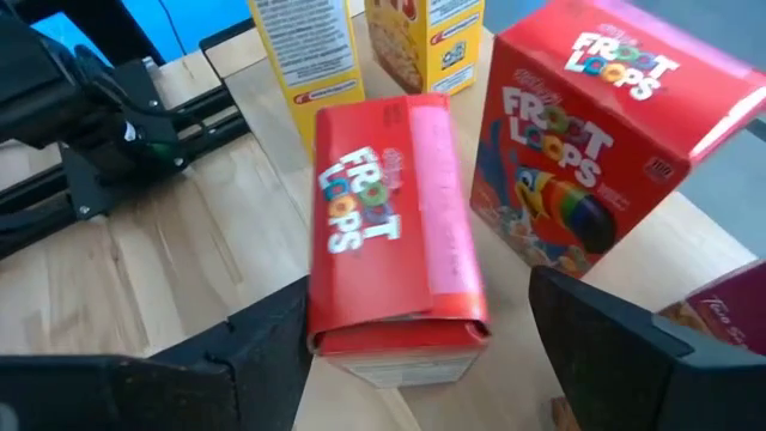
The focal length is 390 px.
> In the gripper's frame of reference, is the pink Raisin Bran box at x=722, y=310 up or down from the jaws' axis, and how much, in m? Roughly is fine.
down: 0.03m
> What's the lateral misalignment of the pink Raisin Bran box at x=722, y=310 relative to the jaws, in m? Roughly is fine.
right: 0.11m
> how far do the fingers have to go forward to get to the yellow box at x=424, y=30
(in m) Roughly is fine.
0.14m
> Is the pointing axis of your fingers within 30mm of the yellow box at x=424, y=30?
nope
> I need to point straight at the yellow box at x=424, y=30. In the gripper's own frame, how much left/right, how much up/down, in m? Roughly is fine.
right: 0.01m / up: 0.08m
